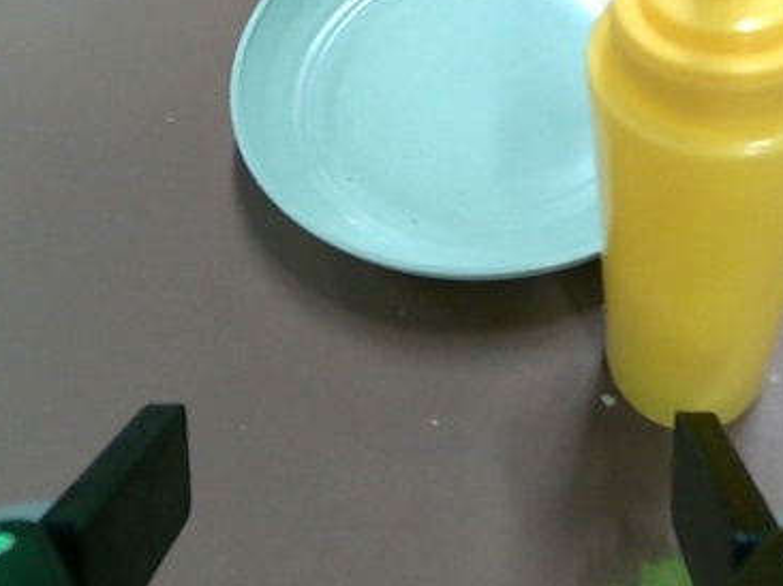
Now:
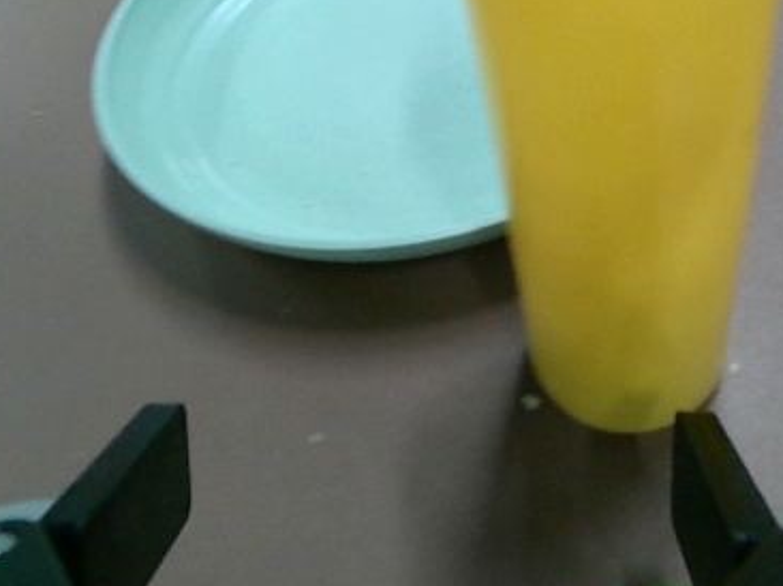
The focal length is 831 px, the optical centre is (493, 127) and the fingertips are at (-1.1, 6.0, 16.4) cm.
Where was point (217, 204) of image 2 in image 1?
[335, 216]
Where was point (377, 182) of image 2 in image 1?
[475, 202]
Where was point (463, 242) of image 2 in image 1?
[558, 268]
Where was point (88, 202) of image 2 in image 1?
[223, 204]
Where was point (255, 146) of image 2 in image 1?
[366, 162]
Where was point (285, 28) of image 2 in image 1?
[386, 49]
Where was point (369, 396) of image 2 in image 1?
[474, 389]
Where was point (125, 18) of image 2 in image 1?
[250, 40]
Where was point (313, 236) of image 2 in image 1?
[422, 253]
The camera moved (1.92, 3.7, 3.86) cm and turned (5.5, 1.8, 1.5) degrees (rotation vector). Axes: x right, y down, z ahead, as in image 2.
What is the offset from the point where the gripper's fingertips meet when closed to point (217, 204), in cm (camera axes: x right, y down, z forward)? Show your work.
In image 1: (335, 216)
Lens distortion: small
With the camera's turn undone = (335, 216) rotated by (-5.5, -1.8, -1.5) degrees = (309, 303)
Parallax in y = 303 - 204 = 99 px
Pixels from centre = 303 - 127 = 176 px
Depth = (focal length × move down - pixels from centre × move ahead) / parallax = (831 × 3.7 - 176 × 3.86) / 99 = (3074.7 - 679.36) / 99 = 2395.34 / 99 = 24.2 cm
Right of the camera = (x - centre x) × depth / focal length = (217 - 493) × 24.2 / 831 = -8.0 cm
Down from the camera = (y - centre y) × depth / focal length = (204 - 127) × 24.2 / 831 = 2.2 cm
Offset = (right, down, depth) - fingertips = (-8.0, 2.2, 24.2) - (-1.1, 6.0, 16.4) = (-6.9, -3.8, 7.8) cm
Between the fingers? no
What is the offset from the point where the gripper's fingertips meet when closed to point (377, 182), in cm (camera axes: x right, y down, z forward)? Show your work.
In image 1: (475, 202)
Lens distortion: small
With the camera's turn undone = (475, 202) rotated by (-5.5, -1.8, -1.5) degrees = (451, 284)
Parallax in y = 284 - 182 = 102 px
Pixels from centre = 284 - 127 = 157 px
Depth = (focal length × move down - pixels from centre × move ahead) / parallax = (831 × 3.7 - 157 × 3.86) / 102 = (3074.7 - 606.02) / 102 = 2468.68 / 102 = 24.2 cm
Right of the camera = (x - centre x) × depth / focal length = (377 - 493) × 24.2 / 831 = -3.4 cm
Down from the camera = (y - centre y) × depth / focal length = (182 - 127) × 24.2 / 831 = 1.6 cm
Offset = (right, down, depth) - fingertips = (-3.4, 1.6, 24.2) - (-1.1, 6.0, 16.4) = (-2.3, -4.4, 7.8) cm
Between the fingers? no
